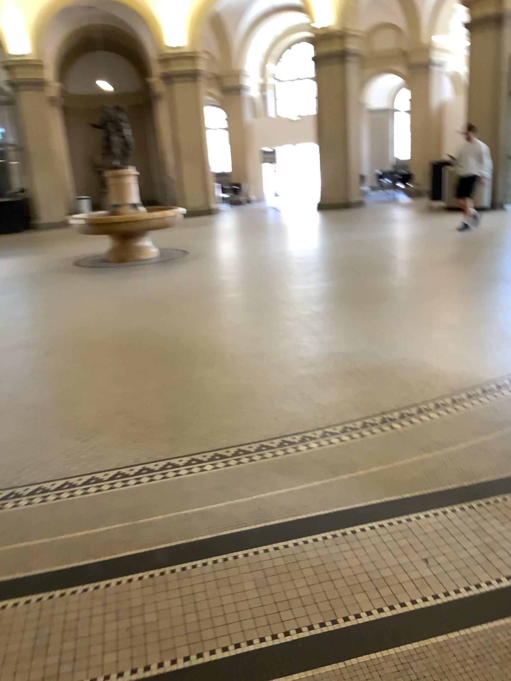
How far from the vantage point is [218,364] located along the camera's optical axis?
430 cm

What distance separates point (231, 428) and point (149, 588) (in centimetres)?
130

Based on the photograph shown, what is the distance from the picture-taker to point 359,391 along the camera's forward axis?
3637 millimetres

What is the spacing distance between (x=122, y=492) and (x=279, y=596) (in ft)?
3.38

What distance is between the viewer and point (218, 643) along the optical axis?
1.78 m

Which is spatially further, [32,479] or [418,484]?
[32,479]

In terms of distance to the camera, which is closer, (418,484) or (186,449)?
(418,484)

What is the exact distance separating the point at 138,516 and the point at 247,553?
56cm

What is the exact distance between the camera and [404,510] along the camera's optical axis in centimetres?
239

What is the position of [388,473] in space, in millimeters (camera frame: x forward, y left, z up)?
(2670, -618, -633)

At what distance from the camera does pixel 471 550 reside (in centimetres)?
211

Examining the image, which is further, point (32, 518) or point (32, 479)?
point (32, 479)

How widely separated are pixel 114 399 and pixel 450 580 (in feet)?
8.16

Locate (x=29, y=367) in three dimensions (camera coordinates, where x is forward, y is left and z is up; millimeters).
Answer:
(4516, 1800, -227)

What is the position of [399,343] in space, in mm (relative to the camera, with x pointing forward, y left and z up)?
(4441, -1111, -36)

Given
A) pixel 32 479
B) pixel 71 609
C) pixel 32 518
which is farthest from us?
pixel 32 479

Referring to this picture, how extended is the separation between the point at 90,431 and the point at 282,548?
160 centimetres

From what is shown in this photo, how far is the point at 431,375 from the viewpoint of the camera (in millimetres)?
3785

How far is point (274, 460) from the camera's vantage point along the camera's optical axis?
288 cm

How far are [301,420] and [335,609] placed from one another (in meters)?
1.47

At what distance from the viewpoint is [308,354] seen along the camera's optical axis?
4.39m

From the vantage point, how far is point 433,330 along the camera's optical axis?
4652mm

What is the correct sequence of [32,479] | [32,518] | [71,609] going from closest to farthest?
[71,609]
[32,518]
[32,479]
